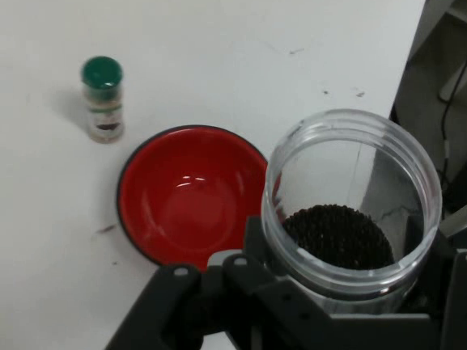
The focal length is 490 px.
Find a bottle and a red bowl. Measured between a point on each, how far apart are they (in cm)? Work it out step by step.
Bottle: at (103, 99), depth ≈ 45.8 cm
Red bowl: at (191, 196), depth ≈ 51.7 cm
Offset in the image plane ≈ 11.8 cm
Depth offset = 51.7 - 45.8 = 5.9 cm
Distance = sqrt(offset in the image plane^2 + depth offset^2) = sqrt(11.8^2 + 5.9^2) = 13.2 cm
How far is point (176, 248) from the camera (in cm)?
48.7
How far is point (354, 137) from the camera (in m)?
0.196
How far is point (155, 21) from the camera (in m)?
0.614
